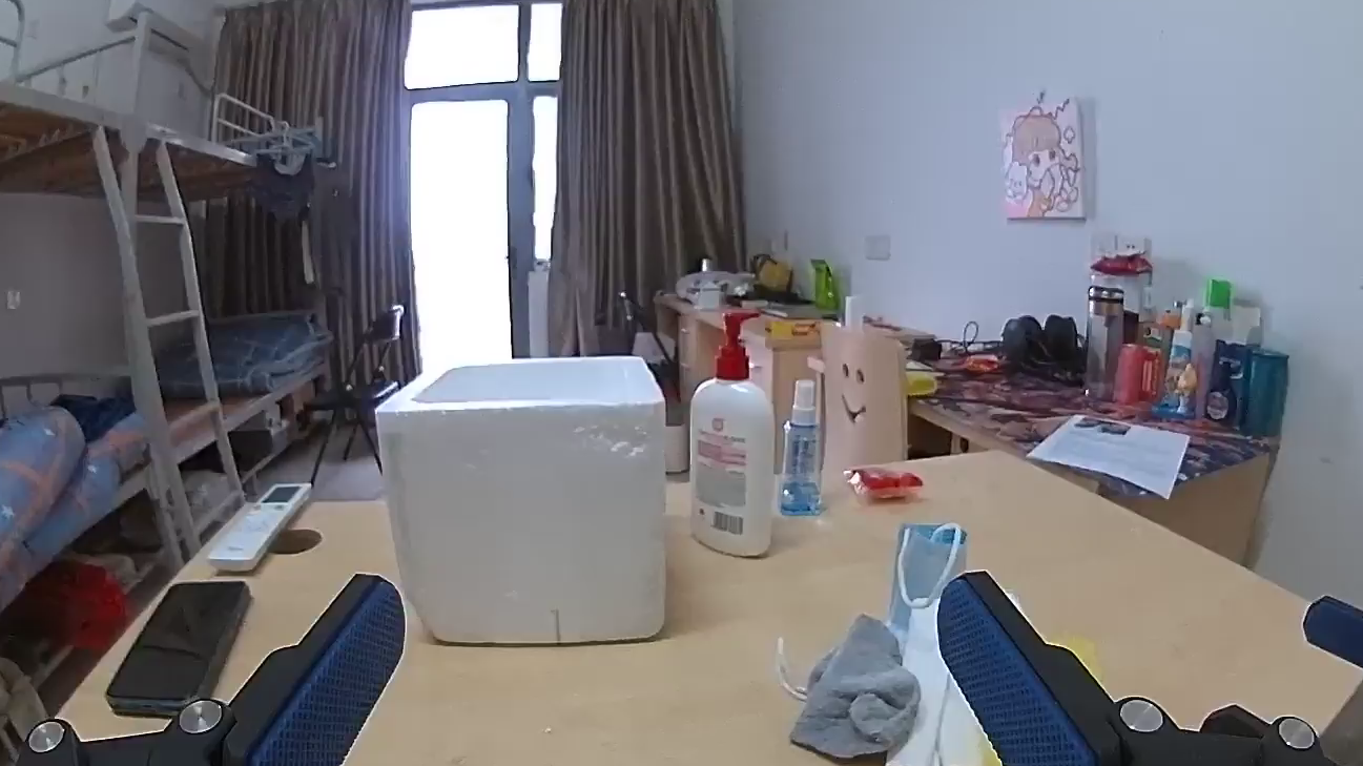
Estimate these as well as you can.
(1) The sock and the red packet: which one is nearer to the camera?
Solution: The sock
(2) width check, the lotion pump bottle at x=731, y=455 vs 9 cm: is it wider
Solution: Nope
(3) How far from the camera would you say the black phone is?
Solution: Approximately 32.1 cm
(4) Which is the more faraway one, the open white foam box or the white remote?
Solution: The white remote
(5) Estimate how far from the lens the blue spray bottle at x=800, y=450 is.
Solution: Approximately 60.2 cm
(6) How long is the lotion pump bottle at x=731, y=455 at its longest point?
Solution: Approximately 19.9 cm
